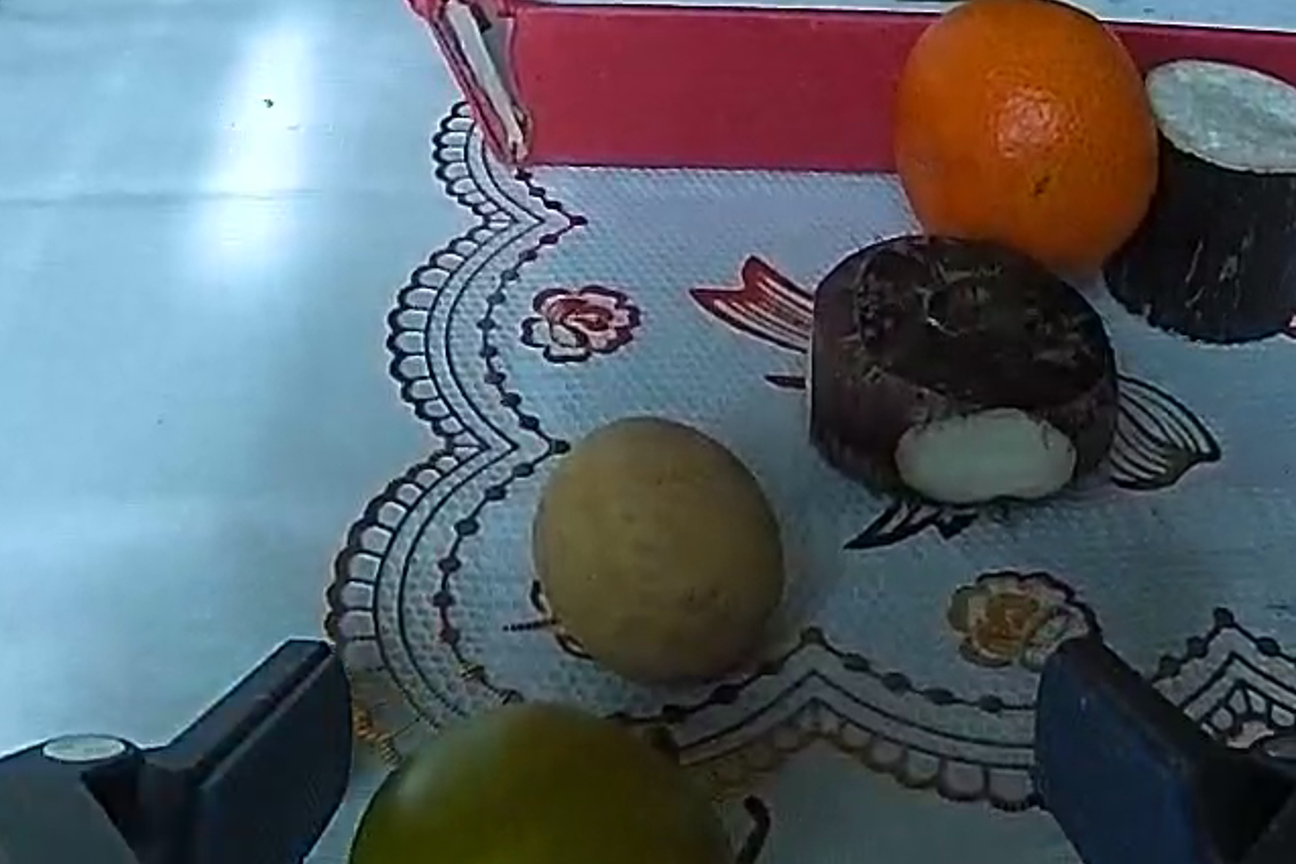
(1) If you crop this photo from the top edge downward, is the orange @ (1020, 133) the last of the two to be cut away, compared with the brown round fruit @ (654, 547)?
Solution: No.
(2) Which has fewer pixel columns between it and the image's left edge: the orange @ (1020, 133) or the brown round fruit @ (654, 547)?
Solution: The brown round fruit.
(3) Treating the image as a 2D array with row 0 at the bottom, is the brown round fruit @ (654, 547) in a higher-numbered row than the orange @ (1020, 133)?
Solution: No.
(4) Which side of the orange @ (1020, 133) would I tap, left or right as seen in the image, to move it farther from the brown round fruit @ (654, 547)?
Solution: Left.
